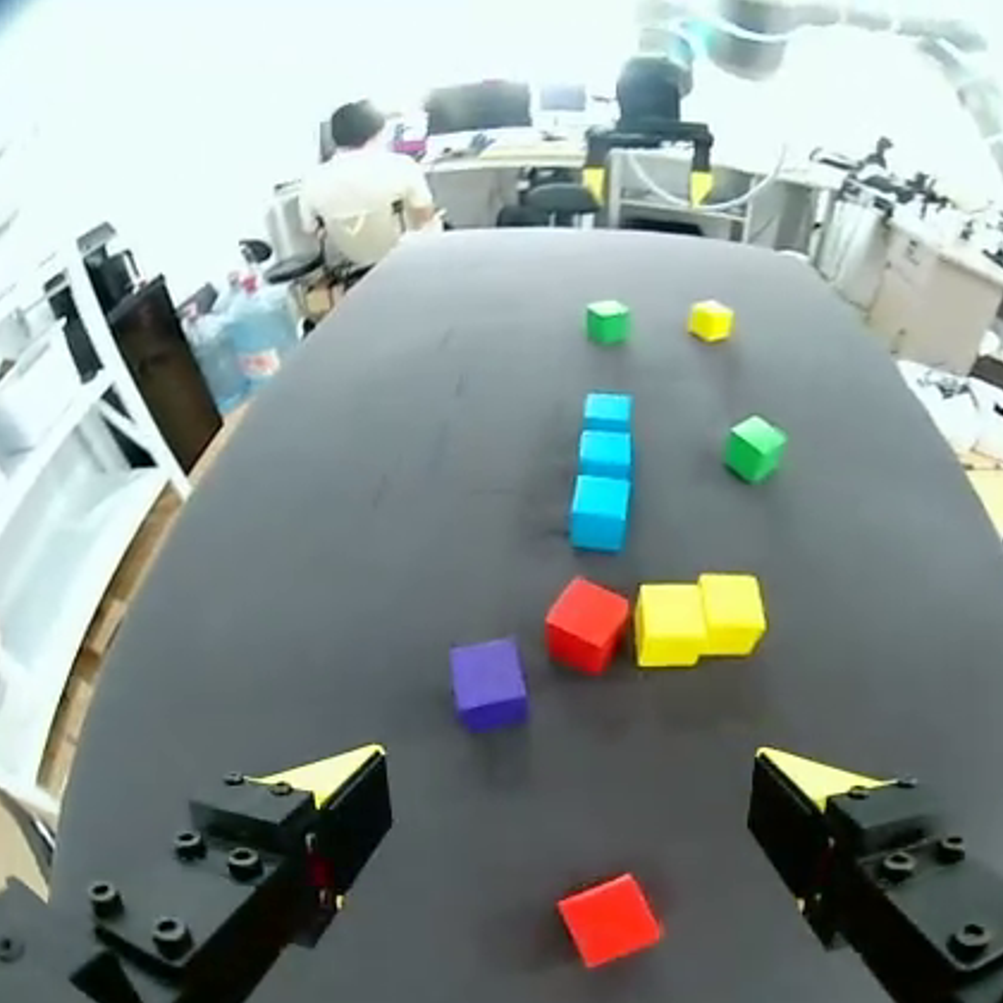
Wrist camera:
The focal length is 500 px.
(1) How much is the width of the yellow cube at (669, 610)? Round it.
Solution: Just about 0.03 m.
